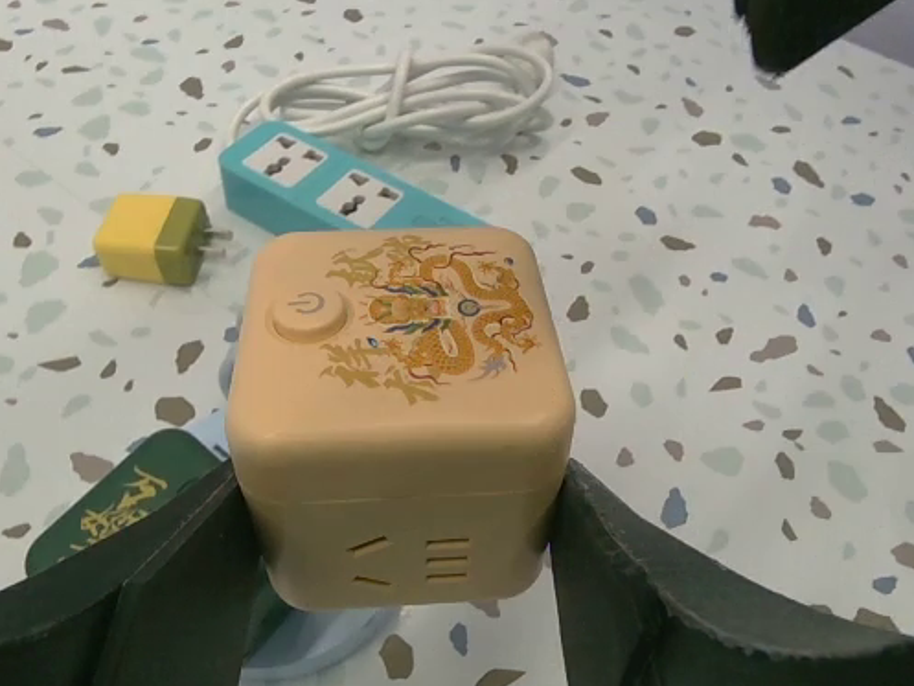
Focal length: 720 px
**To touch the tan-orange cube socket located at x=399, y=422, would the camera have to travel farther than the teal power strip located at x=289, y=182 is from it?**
no

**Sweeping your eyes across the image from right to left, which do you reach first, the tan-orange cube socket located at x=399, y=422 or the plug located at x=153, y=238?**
the tan-orange cube socket

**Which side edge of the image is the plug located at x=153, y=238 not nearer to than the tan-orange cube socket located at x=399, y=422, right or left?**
right

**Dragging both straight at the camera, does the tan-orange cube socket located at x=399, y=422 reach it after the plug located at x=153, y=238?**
no

